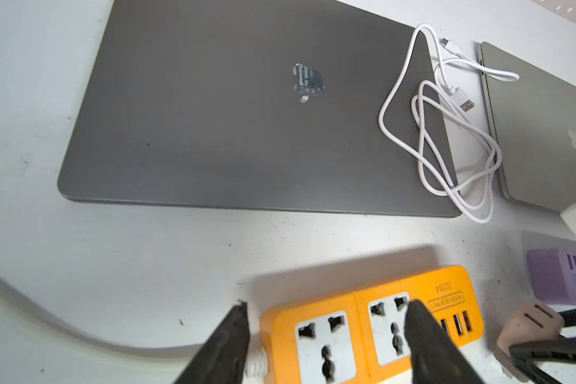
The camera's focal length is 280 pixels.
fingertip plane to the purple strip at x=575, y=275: 13 centimeters
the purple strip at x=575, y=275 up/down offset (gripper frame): 13 centimeters down
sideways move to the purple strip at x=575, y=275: 24 centimeters to the right
